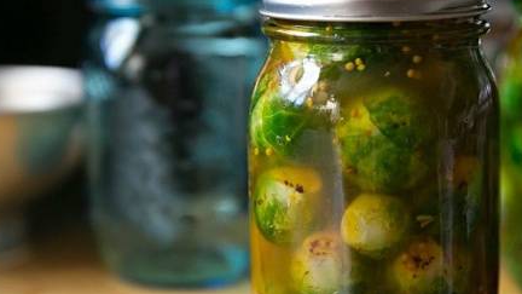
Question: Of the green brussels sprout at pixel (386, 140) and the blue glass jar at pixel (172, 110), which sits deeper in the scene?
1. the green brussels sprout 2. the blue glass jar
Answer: 2. the blue glass jar

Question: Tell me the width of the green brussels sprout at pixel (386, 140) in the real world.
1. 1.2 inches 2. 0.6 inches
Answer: 1. 1.2 inches

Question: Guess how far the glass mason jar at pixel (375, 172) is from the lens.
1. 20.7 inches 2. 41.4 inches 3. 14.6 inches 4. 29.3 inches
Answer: 1. 20.7 inches

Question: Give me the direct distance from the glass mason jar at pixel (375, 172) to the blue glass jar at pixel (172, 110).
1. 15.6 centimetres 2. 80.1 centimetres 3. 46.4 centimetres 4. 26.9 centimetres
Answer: 1. 15.6 centimetres

